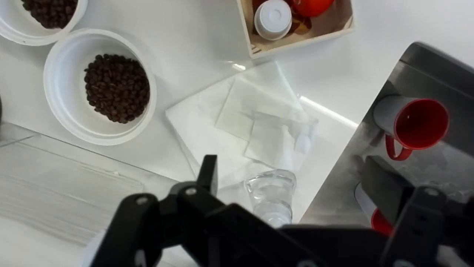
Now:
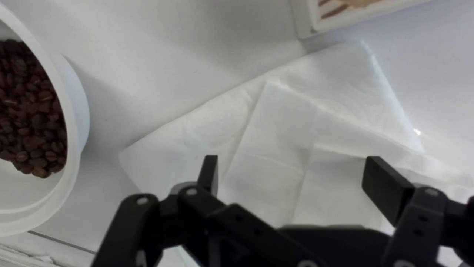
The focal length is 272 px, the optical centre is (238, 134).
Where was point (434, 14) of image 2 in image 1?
[306, 50]
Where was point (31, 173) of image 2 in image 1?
[117, 121]
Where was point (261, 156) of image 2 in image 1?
[234, 112]
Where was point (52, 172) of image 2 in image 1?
[128, 121]
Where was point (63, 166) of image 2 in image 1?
[136, 118]
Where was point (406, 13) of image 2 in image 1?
[294, 50]
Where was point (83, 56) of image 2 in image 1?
[149, 63]
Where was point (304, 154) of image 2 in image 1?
[253, 111]
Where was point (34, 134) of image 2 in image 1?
[122, 100]
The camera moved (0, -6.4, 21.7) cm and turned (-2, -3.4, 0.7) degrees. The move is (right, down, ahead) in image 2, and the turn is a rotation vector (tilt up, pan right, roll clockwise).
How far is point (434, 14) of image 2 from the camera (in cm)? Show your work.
Match in image 1: (306, 50)
Lens distortion: small
Corrected for the turn = (306, 50) rotated by (2, 3.4, -0.7) degrees = (323, 37)
Parallax in x = 323 - 434 = -111 px
Pixels from centre = 323 - 238 = 85 px
Depth = (focal length * move right - pixels from centre * move ahead) / parallax = (272 * 0 - 85 * 21.7) / (-111) = (0 - 1844.5) / (-111) = -1844.5 / (-111) = 16.6 cm
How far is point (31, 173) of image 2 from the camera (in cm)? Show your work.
Match in image 1: (117, 121)
Lens distortion: small
Corrected for the turn = (117, 121) rotated by (2, 3.4, -0.7) degrees = (135, 113)
Parallax in x = 135 - 31 = 104 px
Pixels from centre = 135 - 238 = -103 px
Depth = (focal length * move right - pixels from centre * move ahead) / parallax = (272 * 0 - (-103) * 21.7) / 104 = (0 - (-2235.1)) / 104 = 2235.1 / 104 = 21.5 cm
